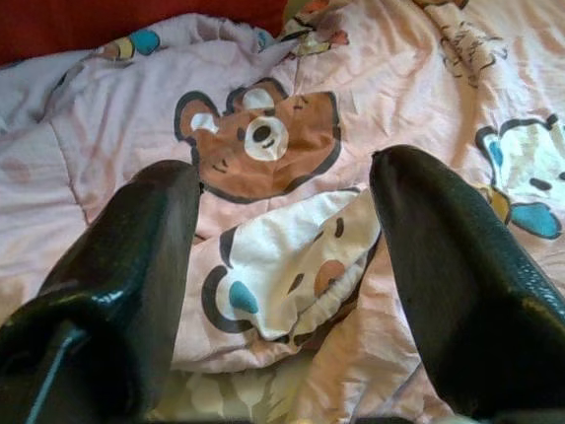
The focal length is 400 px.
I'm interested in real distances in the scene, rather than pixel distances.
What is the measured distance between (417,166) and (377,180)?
0.017 m

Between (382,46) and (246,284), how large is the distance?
445 millimetres

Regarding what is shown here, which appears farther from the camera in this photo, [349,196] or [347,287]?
[349,196]

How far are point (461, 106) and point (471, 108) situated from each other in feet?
0.041

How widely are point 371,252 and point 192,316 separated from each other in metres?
0.142

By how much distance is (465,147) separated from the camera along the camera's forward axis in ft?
1.517

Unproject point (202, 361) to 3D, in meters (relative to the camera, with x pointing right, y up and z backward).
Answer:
(-0.059, -0.110, -0.291)

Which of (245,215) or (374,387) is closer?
(374,387)

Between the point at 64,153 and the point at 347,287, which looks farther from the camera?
the point at 64,153

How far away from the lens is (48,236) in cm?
32.6

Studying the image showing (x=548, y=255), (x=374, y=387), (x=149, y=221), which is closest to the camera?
(x=149, y=221)

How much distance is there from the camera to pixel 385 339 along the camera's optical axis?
280mm

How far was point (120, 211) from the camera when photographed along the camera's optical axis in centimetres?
6.6

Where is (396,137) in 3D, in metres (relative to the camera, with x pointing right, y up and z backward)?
(0.134, 0.088, -0.473)

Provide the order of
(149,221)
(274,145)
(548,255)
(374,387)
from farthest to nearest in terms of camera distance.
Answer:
(274,145), (548,255), (374,387), (149,221)

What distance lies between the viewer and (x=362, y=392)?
11.03 inches

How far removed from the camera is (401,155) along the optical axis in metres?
0.089

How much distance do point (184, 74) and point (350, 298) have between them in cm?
32.9

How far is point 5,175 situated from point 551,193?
0.530m

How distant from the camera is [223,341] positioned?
0.954 ft

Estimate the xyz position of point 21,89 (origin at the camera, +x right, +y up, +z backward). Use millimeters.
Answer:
(-264, 124, -398)

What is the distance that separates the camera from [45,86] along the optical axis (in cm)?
41.0

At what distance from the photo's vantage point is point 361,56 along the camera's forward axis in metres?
0.563
